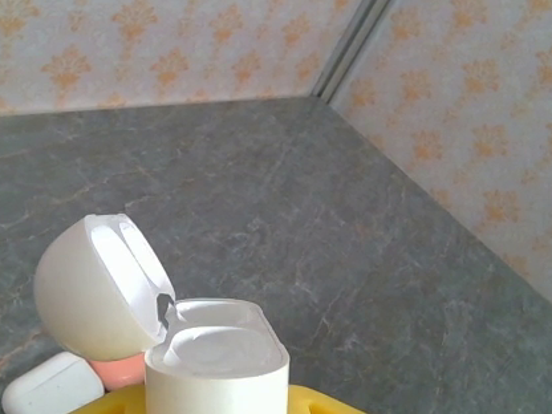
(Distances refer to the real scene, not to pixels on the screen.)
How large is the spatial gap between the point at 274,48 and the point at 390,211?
0.958ft

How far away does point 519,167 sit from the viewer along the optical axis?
2.527 ft

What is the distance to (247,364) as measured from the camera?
7.0cm

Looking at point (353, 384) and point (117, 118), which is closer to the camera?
point (353, 384)

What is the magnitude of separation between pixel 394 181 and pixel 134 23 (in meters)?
0.42

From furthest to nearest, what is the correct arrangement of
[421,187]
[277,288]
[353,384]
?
[421,187]
[277,288]
[353,384]

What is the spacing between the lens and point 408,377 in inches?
19.39

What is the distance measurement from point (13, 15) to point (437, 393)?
533 millimetres

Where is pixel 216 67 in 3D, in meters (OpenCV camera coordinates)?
(-0.082, -0.193, 0.721)

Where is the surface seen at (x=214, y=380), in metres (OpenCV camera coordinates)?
(-0.008, 0.022, 0.065)

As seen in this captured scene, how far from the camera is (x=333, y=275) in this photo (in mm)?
556

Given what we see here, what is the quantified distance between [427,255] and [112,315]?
0.64 m

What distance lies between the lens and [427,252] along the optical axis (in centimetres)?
67.4

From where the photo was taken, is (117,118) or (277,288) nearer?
(277,288)

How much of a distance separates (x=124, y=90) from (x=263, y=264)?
29.1cm

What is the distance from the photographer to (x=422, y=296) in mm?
600

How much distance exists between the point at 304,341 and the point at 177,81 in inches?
15.50

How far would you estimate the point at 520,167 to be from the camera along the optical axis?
76.9 centimetres

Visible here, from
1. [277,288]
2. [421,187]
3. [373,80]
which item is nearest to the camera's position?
[277,288]

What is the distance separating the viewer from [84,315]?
0.217ft

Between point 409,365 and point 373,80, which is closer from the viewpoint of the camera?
point 409,365

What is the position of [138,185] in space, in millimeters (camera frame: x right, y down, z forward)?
(-140, -22, 521)

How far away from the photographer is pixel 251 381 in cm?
6.7
